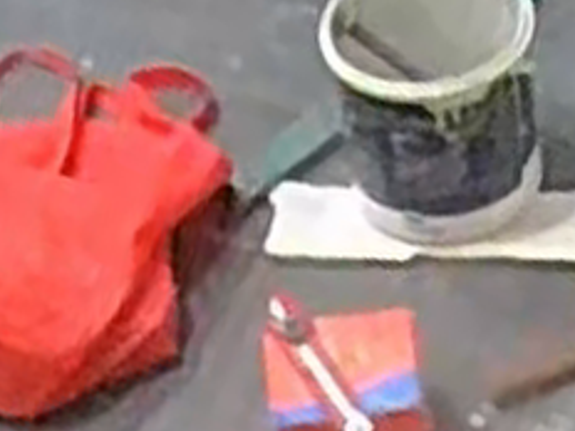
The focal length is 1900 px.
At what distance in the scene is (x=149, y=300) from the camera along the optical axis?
1.728 m

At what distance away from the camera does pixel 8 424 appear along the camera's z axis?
67.98 inches

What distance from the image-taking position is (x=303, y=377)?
61.53 inches

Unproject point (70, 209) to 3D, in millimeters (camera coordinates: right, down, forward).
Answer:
(-202, -5, 1808)

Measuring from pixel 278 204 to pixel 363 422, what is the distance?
1.029 feet

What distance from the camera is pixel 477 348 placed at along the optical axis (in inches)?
65.52

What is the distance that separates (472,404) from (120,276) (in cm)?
32.1

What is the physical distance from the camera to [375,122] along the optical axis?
174.1cm

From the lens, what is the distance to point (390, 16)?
5.581 ft

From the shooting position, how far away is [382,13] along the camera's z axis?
1703 millimetres

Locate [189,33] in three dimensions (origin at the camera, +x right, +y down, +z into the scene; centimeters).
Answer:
(-10.4, -19.6, 207.9)

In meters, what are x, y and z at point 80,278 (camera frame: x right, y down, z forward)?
(-0.175, 0.054, 1.637)

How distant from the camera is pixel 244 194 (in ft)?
5.903

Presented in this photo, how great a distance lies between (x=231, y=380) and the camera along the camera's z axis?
1.696 m

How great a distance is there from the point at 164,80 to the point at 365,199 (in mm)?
258
